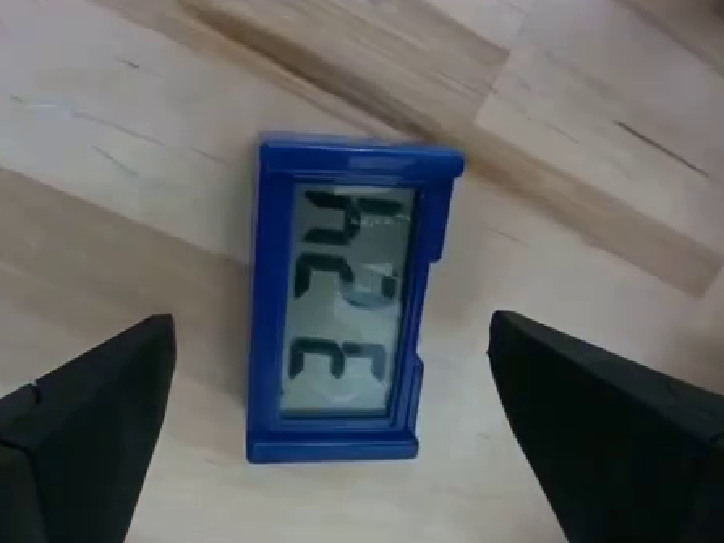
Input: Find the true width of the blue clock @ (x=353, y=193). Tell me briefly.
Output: About 1.3 inches.
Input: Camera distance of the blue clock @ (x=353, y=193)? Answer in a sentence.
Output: I'd estimate 3.7 inches.
